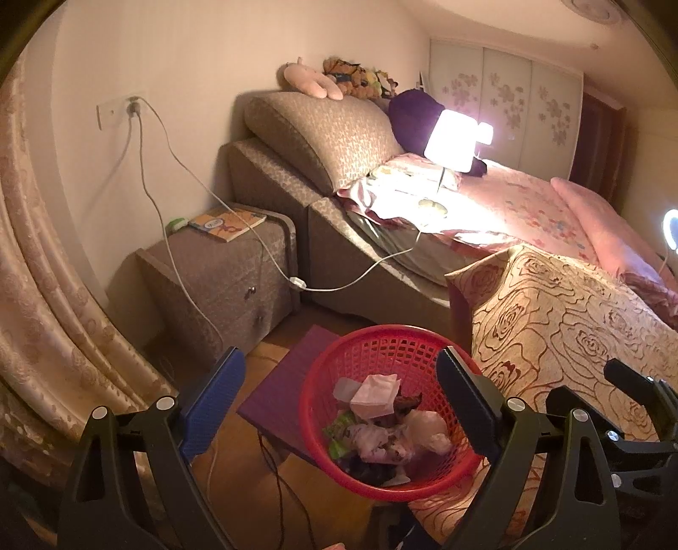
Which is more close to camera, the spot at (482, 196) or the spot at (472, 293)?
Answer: spot at (472, 293)
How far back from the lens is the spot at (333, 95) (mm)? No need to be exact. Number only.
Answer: 1022
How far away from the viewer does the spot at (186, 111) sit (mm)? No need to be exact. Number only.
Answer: 661
